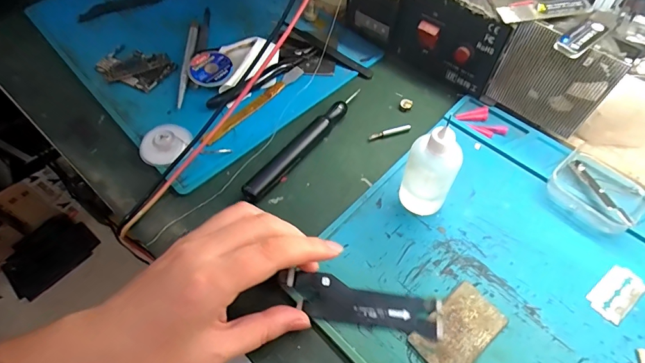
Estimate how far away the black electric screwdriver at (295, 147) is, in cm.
33.3
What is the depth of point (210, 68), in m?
0.38
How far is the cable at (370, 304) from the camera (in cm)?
25.9
